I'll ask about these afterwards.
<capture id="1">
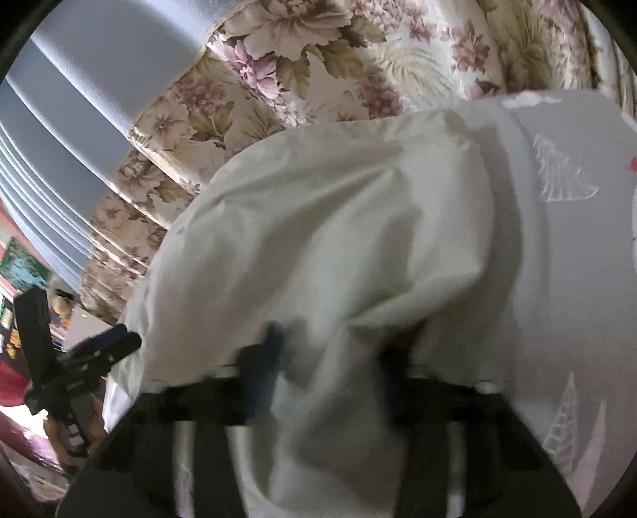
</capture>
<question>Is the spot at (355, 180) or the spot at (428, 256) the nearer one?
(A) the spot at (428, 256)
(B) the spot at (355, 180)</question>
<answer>A</answer>
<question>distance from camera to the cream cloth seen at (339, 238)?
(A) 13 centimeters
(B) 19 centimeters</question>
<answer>A</answer>
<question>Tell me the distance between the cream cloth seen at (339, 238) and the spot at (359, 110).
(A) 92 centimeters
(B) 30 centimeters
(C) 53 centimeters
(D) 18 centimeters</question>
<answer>B</answer>
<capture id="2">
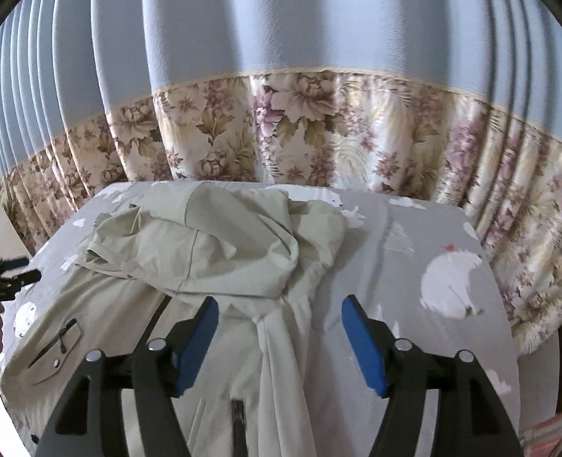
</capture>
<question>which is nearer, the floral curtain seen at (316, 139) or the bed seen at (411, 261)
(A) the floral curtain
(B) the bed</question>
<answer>B</answer>
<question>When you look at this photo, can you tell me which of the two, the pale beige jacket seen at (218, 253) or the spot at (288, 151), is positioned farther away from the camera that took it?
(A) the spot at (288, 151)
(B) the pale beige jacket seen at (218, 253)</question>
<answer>A</answer>
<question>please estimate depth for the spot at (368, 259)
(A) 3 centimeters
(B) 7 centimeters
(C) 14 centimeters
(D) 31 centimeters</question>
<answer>D</answer>
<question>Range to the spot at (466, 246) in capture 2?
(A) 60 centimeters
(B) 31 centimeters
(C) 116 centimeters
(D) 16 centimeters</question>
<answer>B</answer>
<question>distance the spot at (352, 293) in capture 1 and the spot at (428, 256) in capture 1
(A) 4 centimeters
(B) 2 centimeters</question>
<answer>A</answer>
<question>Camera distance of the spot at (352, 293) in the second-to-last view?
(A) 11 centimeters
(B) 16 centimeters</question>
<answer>A</answer>
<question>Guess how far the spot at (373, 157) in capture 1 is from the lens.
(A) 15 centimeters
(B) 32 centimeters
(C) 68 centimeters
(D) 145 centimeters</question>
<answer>A</answer>
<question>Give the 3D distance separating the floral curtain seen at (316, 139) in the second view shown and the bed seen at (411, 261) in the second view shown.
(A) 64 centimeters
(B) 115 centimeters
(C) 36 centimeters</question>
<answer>C</answer>
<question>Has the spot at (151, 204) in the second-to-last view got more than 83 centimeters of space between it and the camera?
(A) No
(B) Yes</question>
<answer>A</answer>
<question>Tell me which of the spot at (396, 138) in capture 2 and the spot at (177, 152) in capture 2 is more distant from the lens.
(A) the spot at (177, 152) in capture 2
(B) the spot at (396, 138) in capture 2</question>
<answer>A</answer>
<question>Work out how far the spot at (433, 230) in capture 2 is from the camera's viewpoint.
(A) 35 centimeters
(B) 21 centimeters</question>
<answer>A</answer>
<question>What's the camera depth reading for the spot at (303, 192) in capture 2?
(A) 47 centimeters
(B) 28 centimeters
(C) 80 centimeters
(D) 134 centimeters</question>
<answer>A</answer>
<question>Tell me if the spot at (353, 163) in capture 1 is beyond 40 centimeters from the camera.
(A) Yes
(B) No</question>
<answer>B</answer>
